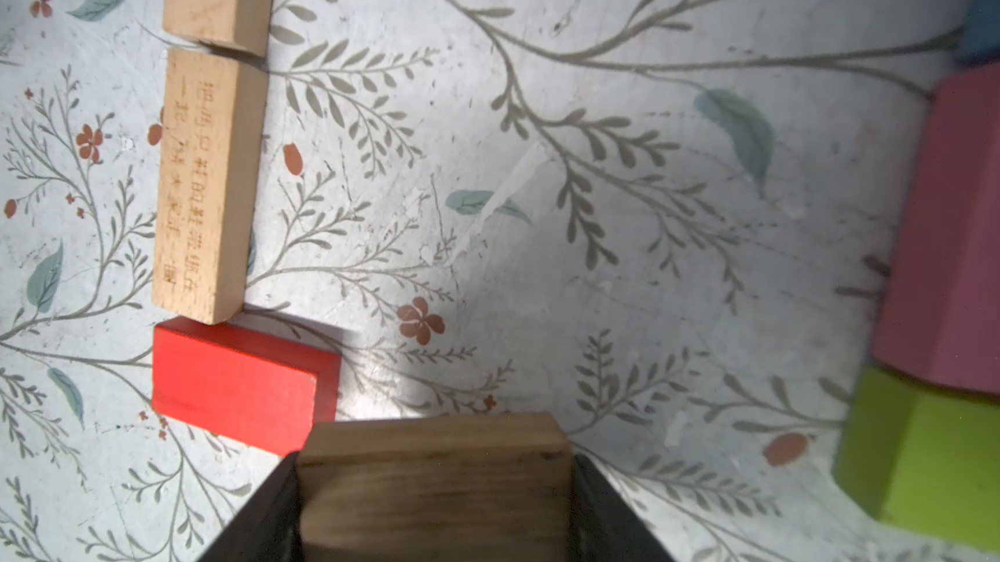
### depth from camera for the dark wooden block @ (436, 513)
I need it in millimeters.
77 mm, roughly.

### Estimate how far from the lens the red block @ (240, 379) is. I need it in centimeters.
Approximately 12.2 cm.

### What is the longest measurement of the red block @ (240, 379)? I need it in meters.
About 0.062 m, I think.

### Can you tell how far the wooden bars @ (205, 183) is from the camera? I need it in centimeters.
The camera is 11.7 cm from the wooden bars @ (205, 183).

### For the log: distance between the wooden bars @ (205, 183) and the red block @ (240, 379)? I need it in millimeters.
I get 57 mm.

